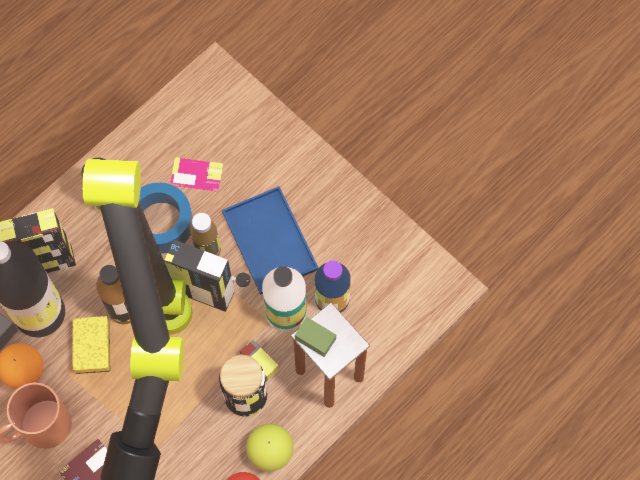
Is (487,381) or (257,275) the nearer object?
(257,275)

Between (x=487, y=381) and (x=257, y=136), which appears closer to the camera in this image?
(x=257, y=136)

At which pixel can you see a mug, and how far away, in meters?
(36, 416), 2.237 meters

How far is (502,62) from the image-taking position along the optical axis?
3446 mm

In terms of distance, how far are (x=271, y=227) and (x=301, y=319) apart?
185 millimetres

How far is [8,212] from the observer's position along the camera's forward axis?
330.6 centimetres

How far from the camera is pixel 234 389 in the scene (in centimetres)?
211.3

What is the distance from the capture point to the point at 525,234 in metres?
3.284

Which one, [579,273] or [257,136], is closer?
[257,136]

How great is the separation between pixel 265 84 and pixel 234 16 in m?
0.212

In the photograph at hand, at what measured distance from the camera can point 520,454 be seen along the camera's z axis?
309.9 centimetres

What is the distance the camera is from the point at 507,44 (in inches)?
136.36

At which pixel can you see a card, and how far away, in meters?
(196, 174), 2.390 meters

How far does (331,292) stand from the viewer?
219.6 centimetres

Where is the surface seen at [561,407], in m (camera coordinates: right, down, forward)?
(0.559, 0.388, 3.136)

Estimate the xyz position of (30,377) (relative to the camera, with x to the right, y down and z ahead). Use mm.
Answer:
(-472, 224, 2210)

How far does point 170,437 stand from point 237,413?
0.118 meters

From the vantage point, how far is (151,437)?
1765 mm

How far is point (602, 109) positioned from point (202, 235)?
4.960ft
